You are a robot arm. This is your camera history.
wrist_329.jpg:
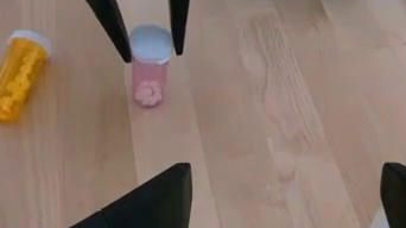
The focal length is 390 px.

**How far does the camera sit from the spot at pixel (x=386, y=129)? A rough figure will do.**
29 centimeters

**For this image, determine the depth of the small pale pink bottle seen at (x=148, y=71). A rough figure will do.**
24 centimeters

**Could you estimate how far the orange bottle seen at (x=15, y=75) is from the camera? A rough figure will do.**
27 centimeters

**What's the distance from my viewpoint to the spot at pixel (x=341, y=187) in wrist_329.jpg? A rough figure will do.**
26 centimeters

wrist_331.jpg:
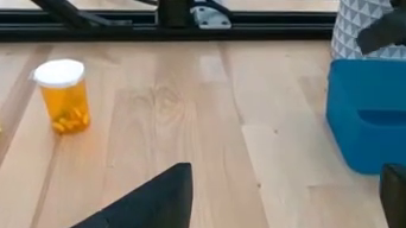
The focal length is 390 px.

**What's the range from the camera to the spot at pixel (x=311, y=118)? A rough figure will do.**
45 centimeters

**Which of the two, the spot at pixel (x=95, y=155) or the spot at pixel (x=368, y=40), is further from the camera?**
the spot at pixel (x=95, y=155)

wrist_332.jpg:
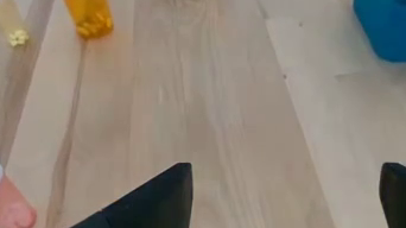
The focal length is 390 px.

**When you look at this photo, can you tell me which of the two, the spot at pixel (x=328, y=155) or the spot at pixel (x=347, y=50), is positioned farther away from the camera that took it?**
the spot at pixel (x=347, y=50)

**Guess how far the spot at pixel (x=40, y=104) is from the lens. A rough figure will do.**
36 centimeters

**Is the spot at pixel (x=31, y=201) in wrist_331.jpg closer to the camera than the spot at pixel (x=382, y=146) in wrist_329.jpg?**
nope

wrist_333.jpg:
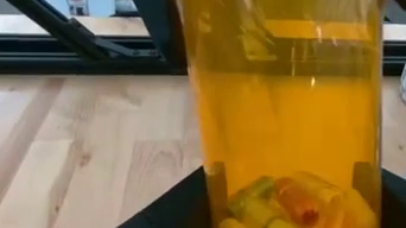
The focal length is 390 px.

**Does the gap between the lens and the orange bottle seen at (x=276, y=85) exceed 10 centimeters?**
nope

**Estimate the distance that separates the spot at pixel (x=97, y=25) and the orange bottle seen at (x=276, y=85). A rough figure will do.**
56 centimeters

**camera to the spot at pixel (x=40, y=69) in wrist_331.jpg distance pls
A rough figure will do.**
39 centimeters

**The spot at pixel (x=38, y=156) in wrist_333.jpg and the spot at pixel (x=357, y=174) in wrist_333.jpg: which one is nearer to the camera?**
the spot at pixel (x=357, y=174) in wrist_333.jpg

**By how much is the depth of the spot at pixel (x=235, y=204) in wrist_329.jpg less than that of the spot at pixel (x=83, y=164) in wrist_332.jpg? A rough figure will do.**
6 centimeters

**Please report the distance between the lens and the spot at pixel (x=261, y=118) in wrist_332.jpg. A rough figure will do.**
32 centimeters

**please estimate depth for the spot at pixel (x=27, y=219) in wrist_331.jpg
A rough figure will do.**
33 centimeters

